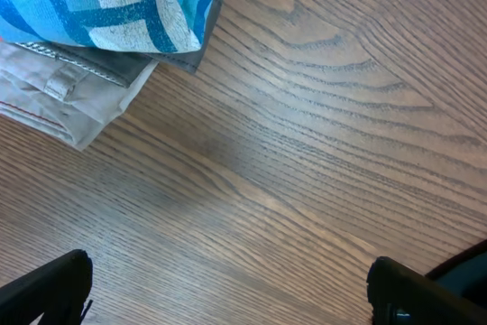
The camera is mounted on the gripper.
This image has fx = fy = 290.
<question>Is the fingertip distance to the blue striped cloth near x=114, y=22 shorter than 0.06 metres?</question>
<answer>no</answer>
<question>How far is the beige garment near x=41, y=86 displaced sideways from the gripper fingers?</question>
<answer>0.103 metres left</answer>
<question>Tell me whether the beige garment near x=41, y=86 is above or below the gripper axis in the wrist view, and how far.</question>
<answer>0.040 metres up</answer>
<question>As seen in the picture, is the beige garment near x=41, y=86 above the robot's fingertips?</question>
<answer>yes</answer>
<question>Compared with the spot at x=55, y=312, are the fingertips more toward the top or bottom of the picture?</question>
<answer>top</answer>
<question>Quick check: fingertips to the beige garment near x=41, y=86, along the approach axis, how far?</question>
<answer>0.090 metres</answer>
